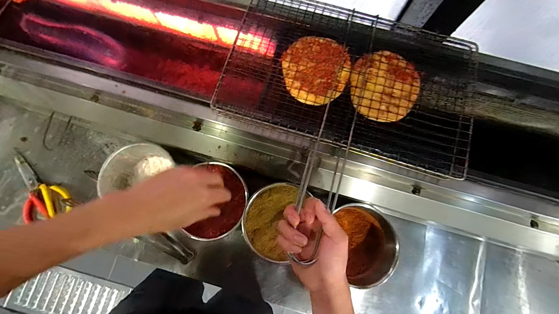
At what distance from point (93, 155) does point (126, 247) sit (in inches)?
10.04

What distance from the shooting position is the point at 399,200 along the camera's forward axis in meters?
1.169

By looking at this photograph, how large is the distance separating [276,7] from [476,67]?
345mm

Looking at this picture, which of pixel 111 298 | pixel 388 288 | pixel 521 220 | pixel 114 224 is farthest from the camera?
pixel 388 288

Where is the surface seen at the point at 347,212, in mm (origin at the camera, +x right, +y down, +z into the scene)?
(154, 126, 557)

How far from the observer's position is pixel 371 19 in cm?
41.7

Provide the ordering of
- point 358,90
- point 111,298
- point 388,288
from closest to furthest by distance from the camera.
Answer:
point 358,90, point 111,298, point 388,288

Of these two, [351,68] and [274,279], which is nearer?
[351,68]

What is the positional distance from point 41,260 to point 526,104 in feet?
2.522

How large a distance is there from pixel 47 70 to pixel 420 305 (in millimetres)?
919

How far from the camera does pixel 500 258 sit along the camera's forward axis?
1.853ft

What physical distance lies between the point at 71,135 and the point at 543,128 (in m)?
1.075

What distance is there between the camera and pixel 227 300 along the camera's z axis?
611 millimetres

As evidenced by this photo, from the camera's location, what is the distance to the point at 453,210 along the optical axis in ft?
3.808

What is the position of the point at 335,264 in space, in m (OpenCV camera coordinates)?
(0.073, 0.139, 0.318)

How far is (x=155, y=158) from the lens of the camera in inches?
23.81

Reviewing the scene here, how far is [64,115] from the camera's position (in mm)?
591

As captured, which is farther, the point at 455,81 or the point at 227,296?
the point at 227,296

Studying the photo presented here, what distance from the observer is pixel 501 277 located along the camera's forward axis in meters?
0.554

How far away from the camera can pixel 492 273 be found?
1.847 ft

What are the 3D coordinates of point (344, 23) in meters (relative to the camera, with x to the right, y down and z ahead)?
(0.112, -0.228, 0.420)

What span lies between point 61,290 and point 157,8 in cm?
63.8

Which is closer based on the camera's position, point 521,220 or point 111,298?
point 521,220
